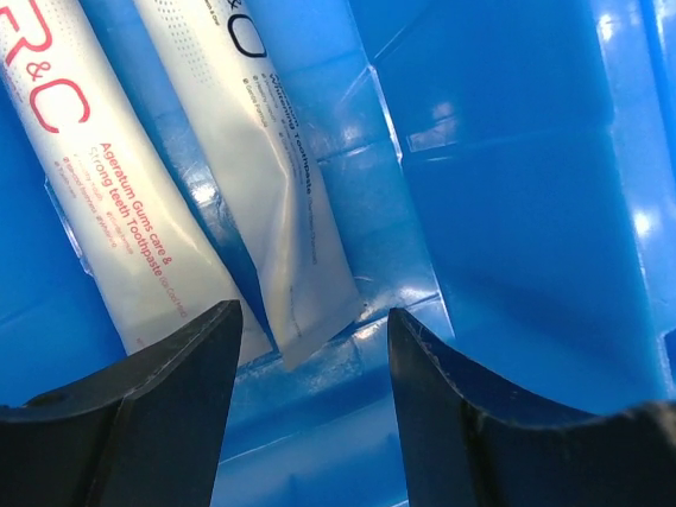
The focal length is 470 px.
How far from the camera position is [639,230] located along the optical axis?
3.42 inches

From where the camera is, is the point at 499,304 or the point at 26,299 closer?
the point at 26,299

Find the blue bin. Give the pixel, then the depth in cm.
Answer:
[520, 150], 11.0 cm

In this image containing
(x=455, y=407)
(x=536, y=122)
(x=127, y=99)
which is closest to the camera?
(x=455, y=407)

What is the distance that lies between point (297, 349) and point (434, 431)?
78mm

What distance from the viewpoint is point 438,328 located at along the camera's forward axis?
0.194 m

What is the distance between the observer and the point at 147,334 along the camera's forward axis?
155 millimetres

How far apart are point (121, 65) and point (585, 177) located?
14.2cm

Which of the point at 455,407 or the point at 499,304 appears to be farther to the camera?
the point at 499,304

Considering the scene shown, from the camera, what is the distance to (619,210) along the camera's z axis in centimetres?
8.7

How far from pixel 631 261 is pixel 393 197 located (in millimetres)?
101

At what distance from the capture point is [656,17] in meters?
0.078

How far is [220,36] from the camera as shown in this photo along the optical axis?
0.135 metres

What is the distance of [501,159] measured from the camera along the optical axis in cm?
12.0

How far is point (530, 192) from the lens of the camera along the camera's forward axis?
11.3 cm

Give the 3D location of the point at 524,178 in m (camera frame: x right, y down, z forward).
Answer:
(0.045, -0.018, 0.113)

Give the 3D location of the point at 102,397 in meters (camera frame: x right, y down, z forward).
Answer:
(-0.038, 0.023, 0.074)

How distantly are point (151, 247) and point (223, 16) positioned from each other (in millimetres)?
73
